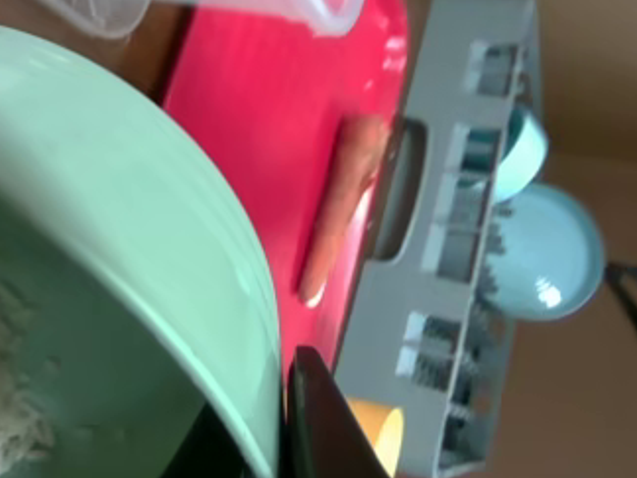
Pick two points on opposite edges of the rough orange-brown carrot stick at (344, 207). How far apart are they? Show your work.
Actual span ≈ 14.2 cm
Edges: (320, 300), (368, 117)
Span in the image = sqrt((368 - 320)^2 + (300 - 117)^2) = 189 px
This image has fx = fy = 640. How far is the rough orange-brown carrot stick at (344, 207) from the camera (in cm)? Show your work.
Distance = focal length * actual span / span in the image = 640 * 14.2 / 189 = 48.1 cm
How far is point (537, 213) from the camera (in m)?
0.872
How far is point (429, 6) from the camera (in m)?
0.677
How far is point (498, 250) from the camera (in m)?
0.849
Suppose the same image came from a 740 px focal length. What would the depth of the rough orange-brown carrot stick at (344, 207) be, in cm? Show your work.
Distance = focal length * actual span / span in the image = 740 * 14.2 / 189 = 55.6 cm
